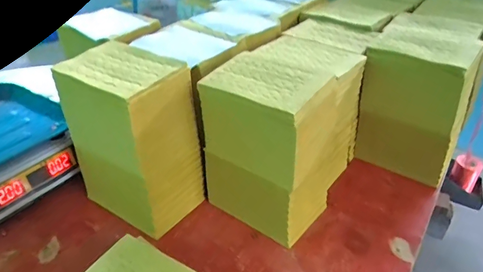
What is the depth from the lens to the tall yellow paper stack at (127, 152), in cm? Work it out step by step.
Edges: (106, 42), (163, 235)
Actual size across the view ≈ 30.9 cm
Apparent size = sqrt((163 - 106)^2 + (235 - 42)^2) = 201 px
Focal length ≈ 390 px
Depth = focal length * actual size / apparent size = 390 * 30.9 / 201 = 60.0 cm
